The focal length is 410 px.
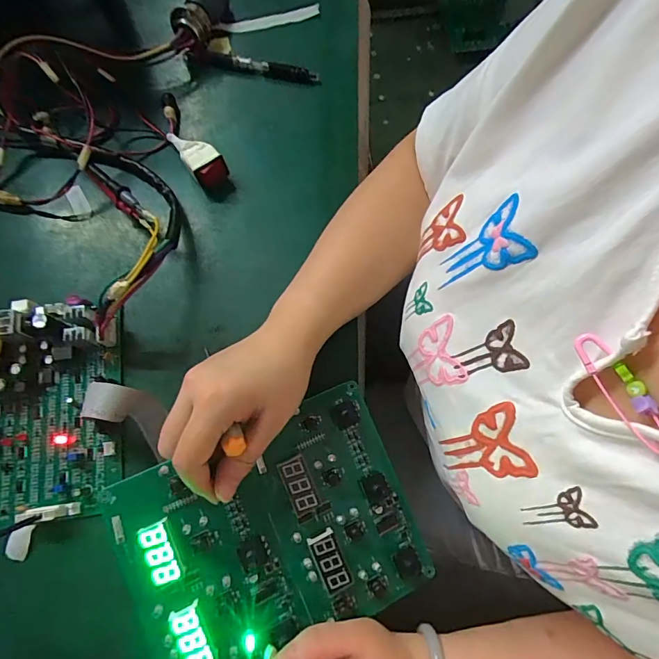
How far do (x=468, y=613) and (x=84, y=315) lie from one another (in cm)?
51.3

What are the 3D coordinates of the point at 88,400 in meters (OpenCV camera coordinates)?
(-0.168, 0.050, 0.288)

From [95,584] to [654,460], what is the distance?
372 mm

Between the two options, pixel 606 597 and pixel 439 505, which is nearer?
pixel 606 597

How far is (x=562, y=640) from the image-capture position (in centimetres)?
29.9

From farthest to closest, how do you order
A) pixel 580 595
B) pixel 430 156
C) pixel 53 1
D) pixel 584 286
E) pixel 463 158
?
pixel 53 1 → pixel 430 156 → pixel 463 158 → pixel 580 595 → pixel 584 286

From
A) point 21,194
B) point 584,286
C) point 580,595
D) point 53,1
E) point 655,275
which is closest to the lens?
point 655,275

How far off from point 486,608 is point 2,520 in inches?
19.36

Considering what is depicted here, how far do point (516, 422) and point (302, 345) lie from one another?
14.5 cm

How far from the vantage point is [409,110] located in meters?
0.803

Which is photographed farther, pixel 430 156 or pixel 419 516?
pixel 419 516

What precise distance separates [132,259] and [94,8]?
1.094 ft

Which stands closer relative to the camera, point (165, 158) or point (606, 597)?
point (606, 597)

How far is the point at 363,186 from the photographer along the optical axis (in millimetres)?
379

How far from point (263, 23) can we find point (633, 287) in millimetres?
467

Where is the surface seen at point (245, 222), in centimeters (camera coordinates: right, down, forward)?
(-8.4, -10.6, 41.1)

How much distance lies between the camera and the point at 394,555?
1.051ft

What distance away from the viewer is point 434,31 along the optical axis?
0.846 metres

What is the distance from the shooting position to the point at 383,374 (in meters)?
0.583

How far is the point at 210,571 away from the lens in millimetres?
292

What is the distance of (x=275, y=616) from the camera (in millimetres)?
294

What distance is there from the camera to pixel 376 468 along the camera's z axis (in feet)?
1.089

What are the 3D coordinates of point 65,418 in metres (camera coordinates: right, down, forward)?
(-0.218, 0.073, 0.341)
